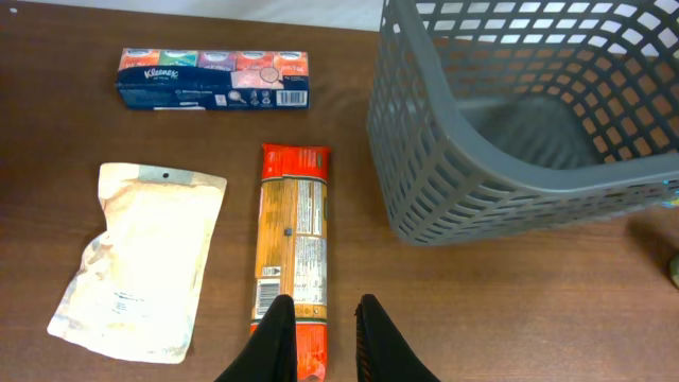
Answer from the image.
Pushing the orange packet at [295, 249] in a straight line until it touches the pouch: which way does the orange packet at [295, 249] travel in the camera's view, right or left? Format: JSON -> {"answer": "left"}
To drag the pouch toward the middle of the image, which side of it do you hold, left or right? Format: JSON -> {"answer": "right"}
